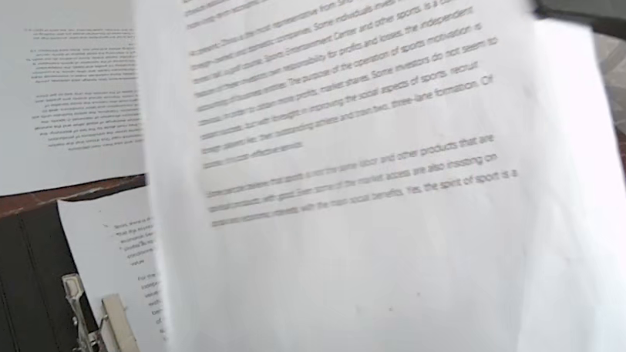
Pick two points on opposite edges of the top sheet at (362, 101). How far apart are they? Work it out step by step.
Physical size: about 18.5 cm
Edge pixels: (145, 129), (598, 72)
Size in the image = sqrt((598 - 145)^2 + (129 - 72)^2) = 457 px
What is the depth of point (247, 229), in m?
0.208
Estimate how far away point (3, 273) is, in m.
0.332
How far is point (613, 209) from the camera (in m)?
0.167
